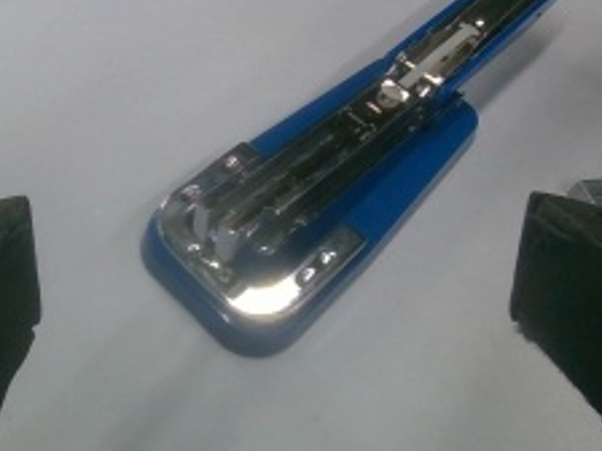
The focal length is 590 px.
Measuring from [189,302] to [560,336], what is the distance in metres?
0.108

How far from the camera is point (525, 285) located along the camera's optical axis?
0.094 metres

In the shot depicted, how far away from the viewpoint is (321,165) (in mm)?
180

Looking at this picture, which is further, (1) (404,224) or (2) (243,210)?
(1) (404,224)

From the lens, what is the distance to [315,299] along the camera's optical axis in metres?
0.174

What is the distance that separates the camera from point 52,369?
0.159m

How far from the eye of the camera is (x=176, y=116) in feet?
0.714

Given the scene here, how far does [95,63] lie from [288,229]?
11.9cm

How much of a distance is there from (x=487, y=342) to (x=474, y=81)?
120 mm

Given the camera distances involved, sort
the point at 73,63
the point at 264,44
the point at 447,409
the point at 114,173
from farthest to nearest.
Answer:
the point at 264,44 → the point at 73,63 → the point at 114,173 → the point at 447,409

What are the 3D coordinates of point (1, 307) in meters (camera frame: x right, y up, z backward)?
(-0.042, -0.012, -0.078)

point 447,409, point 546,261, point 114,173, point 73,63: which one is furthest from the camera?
point 73,63

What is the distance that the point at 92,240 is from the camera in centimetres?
18.2

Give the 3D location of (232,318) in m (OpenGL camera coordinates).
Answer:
(-0.020, -0.026, -0.165)

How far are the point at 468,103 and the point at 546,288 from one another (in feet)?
0.507

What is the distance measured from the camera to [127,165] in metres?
0.201

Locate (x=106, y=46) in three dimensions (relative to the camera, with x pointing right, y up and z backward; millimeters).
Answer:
(-81, 75, -231)

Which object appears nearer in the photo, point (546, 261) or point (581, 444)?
point (546, 261)

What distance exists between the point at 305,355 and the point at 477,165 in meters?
0.105

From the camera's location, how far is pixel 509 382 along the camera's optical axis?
0.610 feet

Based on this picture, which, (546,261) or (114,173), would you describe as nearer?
(546,261)

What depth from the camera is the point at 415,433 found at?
171 mm

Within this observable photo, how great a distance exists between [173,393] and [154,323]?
21mm
